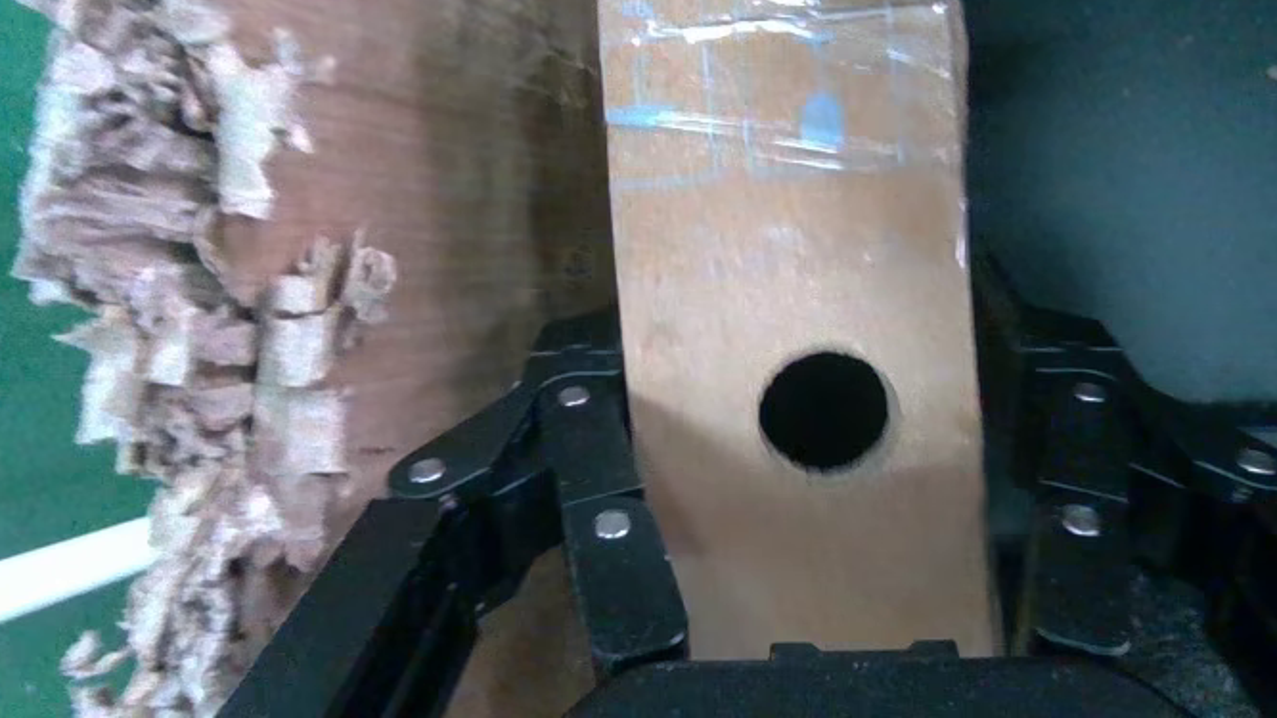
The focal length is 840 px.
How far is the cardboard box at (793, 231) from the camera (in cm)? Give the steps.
Actual span ≈ 5.4 cm
Opposite edges: (614, 242), (966, 221)
Apparent span = √((966 - 614)² + (242 - 221)²) = 353 px
Distance from the camera = focal length × actual span / apparent span = 840 × 5.4 / 353 = 12.8 cm
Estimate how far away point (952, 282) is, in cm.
12.5
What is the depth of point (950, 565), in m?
0.12
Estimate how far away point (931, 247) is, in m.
0.12
